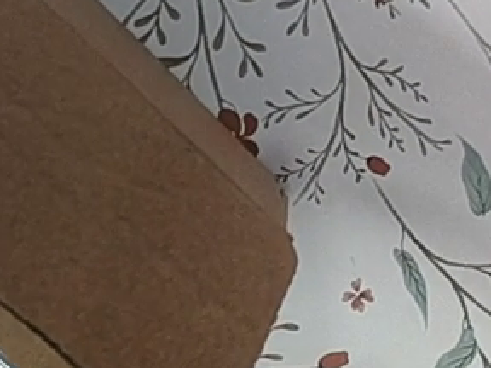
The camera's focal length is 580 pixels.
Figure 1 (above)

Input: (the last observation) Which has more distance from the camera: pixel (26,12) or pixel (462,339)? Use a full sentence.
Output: Of pixel (462,339) and pixel (26,12), the one sitting further away is pixel (462,339).
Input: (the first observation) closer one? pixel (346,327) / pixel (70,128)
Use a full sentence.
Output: Between pixel (70,128) and pixel (346,327), the nearer to the camera turns out to be pixel (70,128).
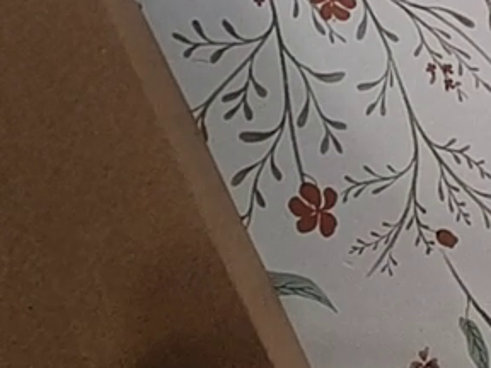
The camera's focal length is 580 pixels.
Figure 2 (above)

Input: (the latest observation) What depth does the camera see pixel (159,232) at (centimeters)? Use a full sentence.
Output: The depth of pixel (159,232) is 10.3 centimeters.
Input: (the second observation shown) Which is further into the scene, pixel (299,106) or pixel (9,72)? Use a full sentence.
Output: Seen from the camera, of pixel (299,106) and pixel (9,72) the further one is pixel (299,106).
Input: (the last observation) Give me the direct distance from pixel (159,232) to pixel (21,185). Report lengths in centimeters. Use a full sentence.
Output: Pixel (21,185) lies at a distance from pixel (159,232) of about 2.6 centimeters.
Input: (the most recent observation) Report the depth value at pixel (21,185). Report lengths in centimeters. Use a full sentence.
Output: The distance from the camera to pixel (21,185) is 9.4 centimeters.
